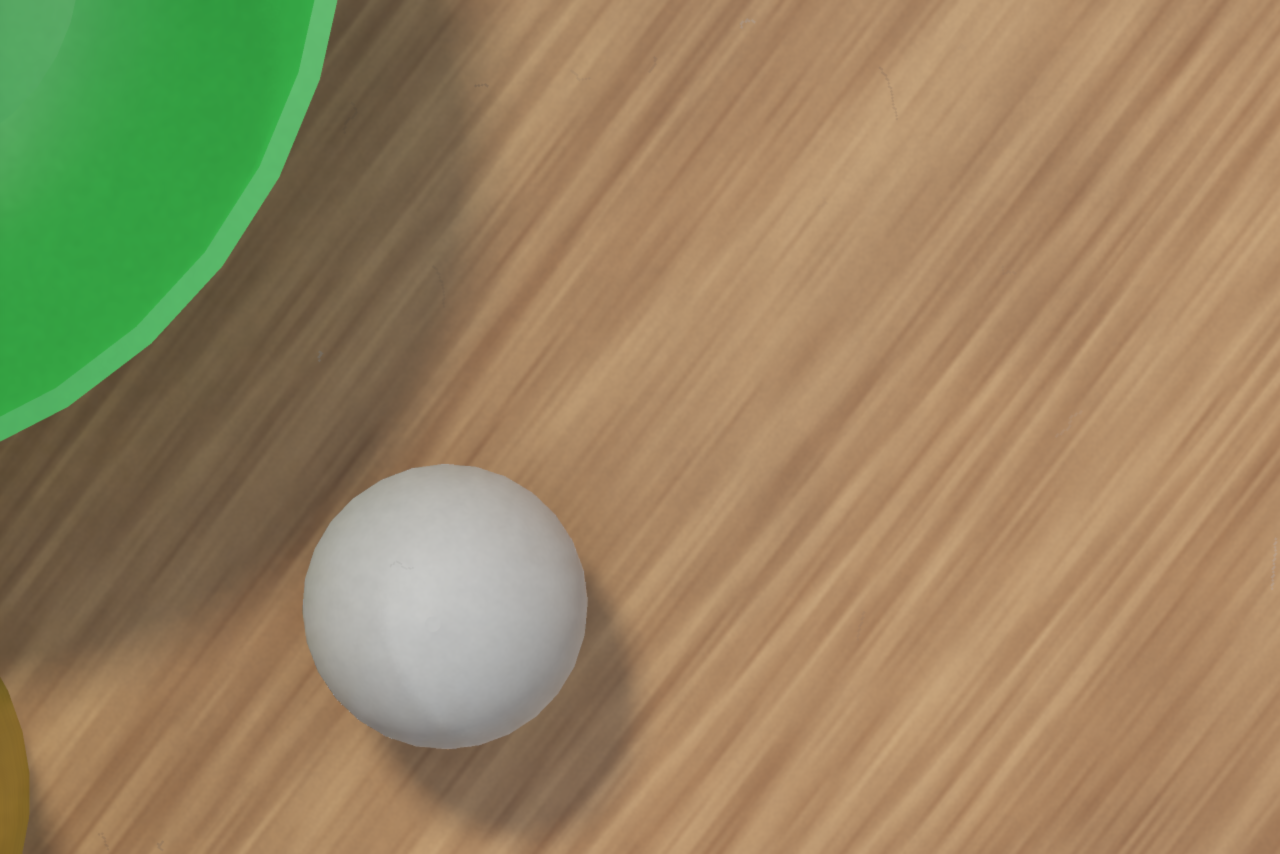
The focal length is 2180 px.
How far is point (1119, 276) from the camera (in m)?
0.348
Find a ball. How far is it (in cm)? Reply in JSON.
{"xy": [445, 606], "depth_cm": 30.7}
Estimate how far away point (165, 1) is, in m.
0.338
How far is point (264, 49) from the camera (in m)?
0.318
